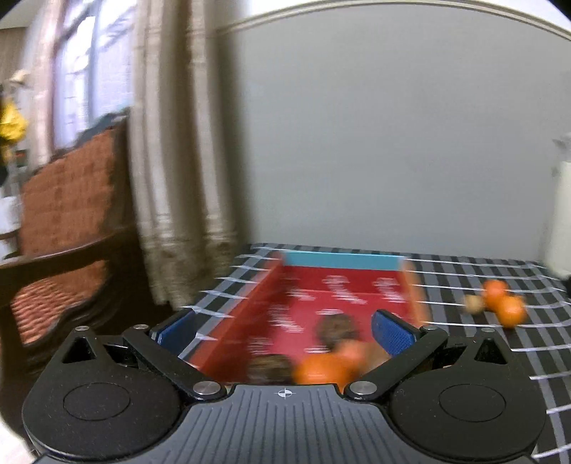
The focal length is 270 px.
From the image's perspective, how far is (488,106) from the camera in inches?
13.31

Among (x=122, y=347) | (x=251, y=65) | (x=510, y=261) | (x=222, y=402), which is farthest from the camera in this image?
(x=251, y=65)

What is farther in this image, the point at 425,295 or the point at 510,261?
the point at 510,261

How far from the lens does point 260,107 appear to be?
0.527 m

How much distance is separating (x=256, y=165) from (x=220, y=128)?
0.118 m

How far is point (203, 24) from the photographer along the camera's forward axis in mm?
420

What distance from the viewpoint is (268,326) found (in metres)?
0.291

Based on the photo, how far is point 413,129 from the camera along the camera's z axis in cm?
42.2

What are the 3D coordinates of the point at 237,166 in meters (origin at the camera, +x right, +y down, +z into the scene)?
(-0.110, -0.186, 0.600)

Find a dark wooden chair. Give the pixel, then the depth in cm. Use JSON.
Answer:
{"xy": [67, 221], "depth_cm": 69.4}

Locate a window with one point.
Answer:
[82, 71]

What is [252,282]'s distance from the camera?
0.402 meters

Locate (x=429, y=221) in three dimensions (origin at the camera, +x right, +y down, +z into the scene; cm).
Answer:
(28.2, -4.9, 46.5)

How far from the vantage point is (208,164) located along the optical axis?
53.5 centimetres

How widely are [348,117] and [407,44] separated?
206 mm

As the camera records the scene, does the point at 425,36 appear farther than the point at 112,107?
No

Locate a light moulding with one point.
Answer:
[392, 14]

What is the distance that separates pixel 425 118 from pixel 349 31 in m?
0.233

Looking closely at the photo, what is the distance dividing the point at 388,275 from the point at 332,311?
0.285ft

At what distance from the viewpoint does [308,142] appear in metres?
0.514
